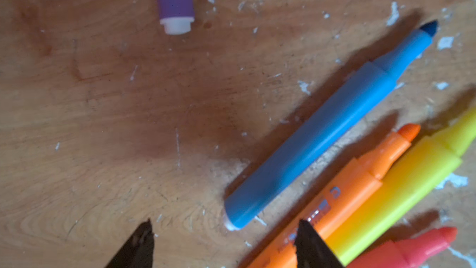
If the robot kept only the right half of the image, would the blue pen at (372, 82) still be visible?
yes
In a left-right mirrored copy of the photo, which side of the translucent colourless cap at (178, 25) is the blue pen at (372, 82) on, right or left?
left
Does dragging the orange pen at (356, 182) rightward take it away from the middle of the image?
yes
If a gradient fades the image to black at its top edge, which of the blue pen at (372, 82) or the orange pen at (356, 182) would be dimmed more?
the blue pen
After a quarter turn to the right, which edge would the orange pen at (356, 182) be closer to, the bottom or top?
bottom
